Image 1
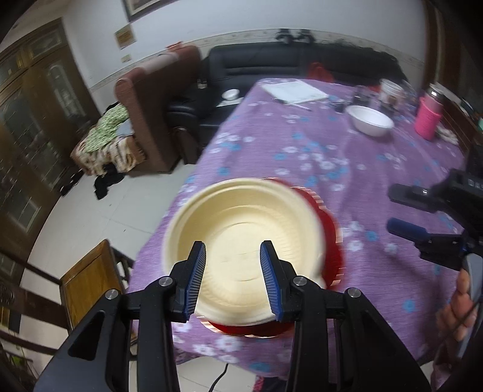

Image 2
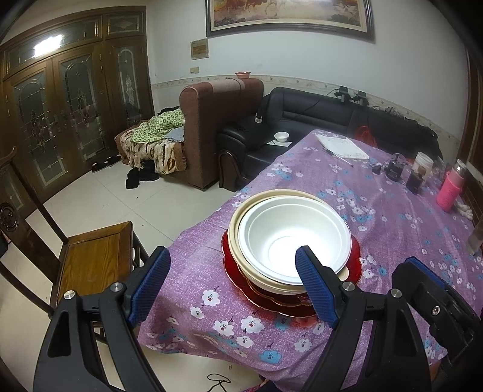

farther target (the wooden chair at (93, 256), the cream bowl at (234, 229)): The wooden chair
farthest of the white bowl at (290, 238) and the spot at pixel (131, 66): The spot at pixel (131, 66)
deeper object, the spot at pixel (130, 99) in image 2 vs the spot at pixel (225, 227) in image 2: The spot at pixel (130, 99) in image 2
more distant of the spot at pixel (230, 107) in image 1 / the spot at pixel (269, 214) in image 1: The spot at pixel (230, 107) in image 1
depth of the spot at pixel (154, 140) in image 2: 1710 mm
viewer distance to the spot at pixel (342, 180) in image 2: 431 mm
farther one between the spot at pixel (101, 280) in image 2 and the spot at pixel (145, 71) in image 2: The spot at pixel (145, 71) in image 2
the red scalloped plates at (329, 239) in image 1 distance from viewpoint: 181 mm
